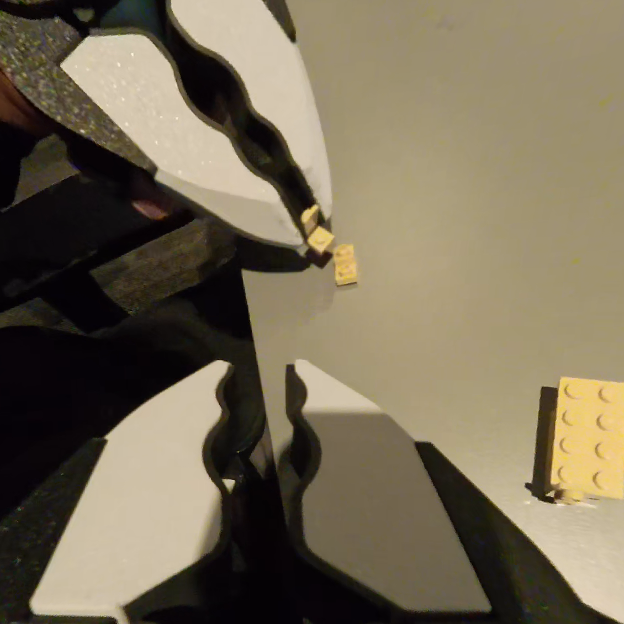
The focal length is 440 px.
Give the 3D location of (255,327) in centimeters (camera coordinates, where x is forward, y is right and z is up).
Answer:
(18.5, -2.4, -0.8)

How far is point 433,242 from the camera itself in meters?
0.184

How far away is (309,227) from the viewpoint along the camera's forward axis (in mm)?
173

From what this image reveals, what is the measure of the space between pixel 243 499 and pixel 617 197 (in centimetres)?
16.8

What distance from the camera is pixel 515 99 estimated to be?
20.6 centimetres

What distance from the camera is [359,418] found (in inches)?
3.98

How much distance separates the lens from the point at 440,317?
0.551 feet

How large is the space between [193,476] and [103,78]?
0.431 feet

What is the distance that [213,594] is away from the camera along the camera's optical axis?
0.211 ft

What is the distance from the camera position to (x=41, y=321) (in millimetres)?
836

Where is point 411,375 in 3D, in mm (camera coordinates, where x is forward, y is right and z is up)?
(160, 34, -24)

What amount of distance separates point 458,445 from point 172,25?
16.2 cm

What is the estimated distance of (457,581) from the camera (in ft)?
0.208

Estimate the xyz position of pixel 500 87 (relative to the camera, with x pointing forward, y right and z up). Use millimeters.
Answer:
(211, 74, 86)

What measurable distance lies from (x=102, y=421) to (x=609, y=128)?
0.246 meters

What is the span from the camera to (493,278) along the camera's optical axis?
0.559 feet
